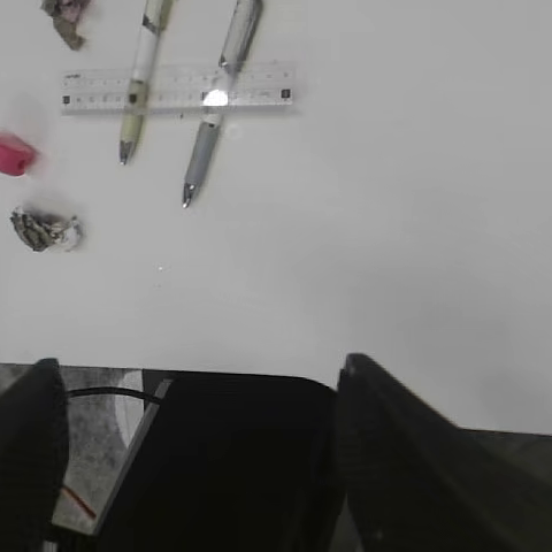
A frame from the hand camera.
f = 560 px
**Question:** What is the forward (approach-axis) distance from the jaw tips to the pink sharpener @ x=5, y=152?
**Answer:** ~28.1 centimetres

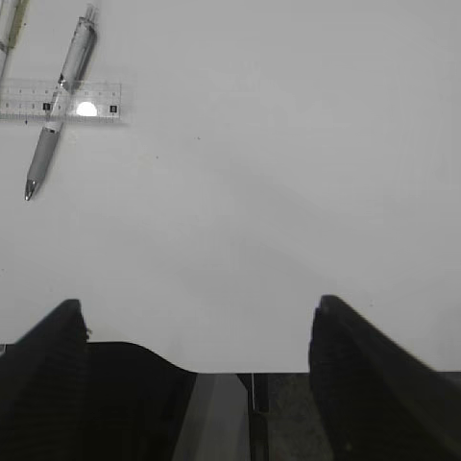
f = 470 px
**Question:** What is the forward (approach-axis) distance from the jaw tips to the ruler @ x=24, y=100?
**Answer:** ~25.5 centimetres

